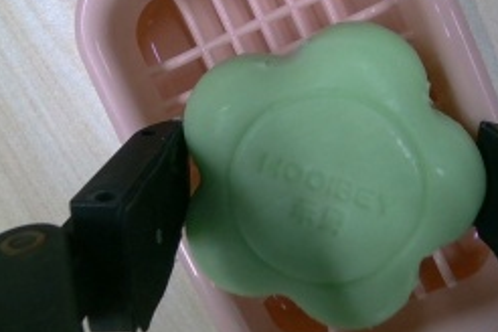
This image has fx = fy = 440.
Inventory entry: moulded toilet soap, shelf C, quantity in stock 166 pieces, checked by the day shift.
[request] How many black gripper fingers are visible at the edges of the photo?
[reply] Two black gripper fingers are visible.
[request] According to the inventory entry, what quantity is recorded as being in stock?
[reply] The recorded quantity in stock is 166 pieces.
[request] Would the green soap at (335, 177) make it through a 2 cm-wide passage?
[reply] Nope
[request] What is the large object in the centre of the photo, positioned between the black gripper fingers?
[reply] It appears to be a bar of soap.
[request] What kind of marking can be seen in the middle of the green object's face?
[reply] There is lettering moulded into the surface within a circular outline.
